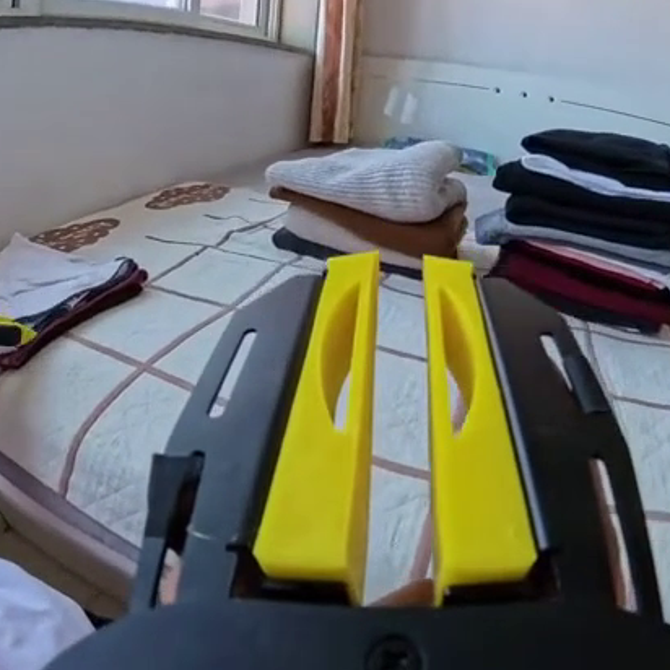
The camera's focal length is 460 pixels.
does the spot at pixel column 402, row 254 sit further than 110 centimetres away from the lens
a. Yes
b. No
b.
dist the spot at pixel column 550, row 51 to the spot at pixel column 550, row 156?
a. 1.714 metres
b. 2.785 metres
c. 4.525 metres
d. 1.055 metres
a.
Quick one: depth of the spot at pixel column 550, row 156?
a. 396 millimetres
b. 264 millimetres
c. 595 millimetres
c.
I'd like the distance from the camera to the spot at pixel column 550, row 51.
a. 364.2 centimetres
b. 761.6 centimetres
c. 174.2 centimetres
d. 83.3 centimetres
c.
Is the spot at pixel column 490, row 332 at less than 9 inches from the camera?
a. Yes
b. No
a.
